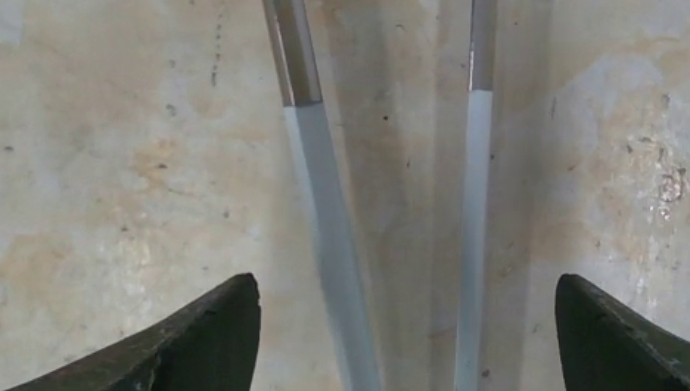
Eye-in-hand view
Measured from the camera, pixel x=320, y=70 is 16.5 cm away.
Measured from the camera, pixel x=435, y=208 is 16.4 cm away.
Measured from the camera, pixel x=154, y=298 is 18.3 cm away.
